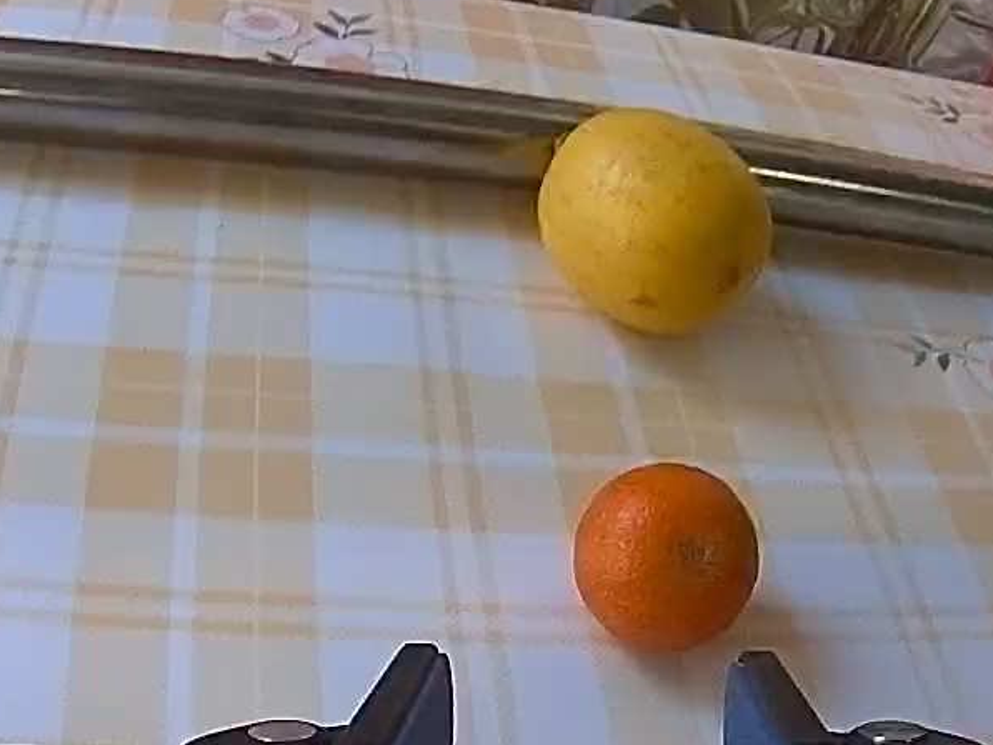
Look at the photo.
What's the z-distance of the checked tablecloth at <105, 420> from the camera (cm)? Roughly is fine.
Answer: 26 cm.
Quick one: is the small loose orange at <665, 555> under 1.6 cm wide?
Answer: No.
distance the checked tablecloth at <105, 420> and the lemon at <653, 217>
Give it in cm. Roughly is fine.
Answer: 14 cm.
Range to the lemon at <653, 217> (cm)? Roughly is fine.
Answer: 30 cm.
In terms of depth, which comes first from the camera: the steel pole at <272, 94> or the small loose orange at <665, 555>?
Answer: The small loose orange.
